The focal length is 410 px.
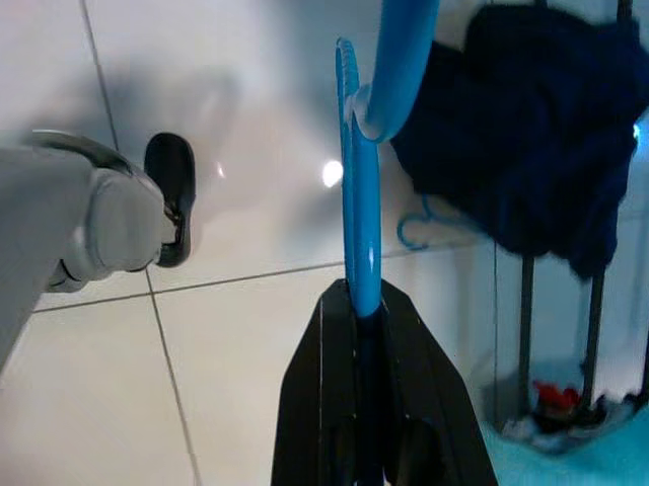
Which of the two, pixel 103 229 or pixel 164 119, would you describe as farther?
pixel 164 119

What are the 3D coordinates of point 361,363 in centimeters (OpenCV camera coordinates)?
(0.7, 2.5, 7.9)

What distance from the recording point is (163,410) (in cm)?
63.8

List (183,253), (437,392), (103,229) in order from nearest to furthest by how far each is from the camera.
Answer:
(437,392), (103,229), (183,253)

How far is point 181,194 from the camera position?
0.53 meters

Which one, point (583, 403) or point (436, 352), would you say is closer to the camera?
point (436, 352)

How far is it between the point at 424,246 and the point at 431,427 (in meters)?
0.61

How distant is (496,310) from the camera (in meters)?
0.70

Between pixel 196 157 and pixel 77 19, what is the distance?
0.22m

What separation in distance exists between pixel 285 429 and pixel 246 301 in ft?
1.90

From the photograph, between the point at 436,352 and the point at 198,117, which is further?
the point at 198,117

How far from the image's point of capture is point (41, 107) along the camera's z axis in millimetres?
529

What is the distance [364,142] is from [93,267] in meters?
0.24

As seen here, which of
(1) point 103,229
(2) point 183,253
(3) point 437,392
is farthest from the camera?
(2) point 183,253

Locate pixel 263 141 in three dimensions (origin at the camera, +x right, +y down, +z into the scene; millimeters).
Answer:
(-89, -139, 593)

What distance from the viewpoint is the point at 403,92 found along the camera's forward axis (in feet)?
0.20

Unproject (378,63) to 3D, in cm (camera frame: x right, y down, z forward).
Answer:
(0.8, -2.5, 5.9)

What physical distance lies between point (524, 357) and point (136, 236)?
2.170ft

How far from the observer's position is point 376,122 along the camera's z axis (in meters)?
0.07

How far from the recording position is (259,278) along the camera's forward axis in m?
0.62

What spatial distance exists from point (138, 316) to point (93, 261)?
389 mm

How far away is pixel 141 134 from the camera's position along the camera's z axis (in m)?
0.56

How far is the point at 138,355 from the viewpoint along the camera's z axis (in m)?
0.62
